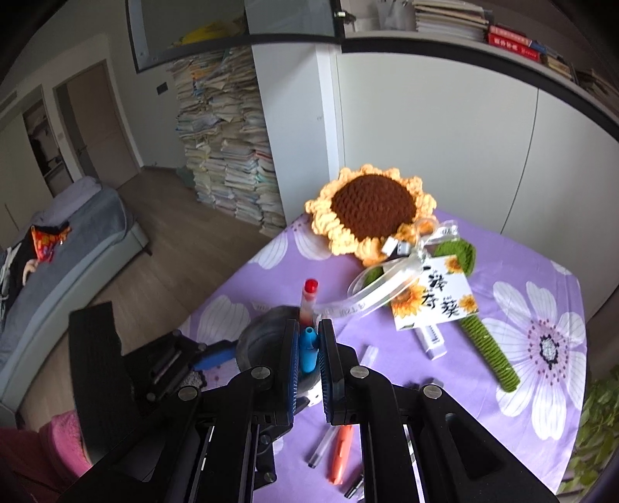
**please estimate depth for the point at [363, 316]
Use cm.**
That's 28.3 centimetres.

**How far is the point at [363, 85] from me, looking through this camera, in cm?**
I'd say 48.8 centimetres.

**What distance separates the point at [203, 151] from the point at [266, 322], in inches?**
Looks like 53.3 inches.

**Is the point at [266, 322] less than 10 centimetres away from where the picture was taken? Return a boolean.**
False

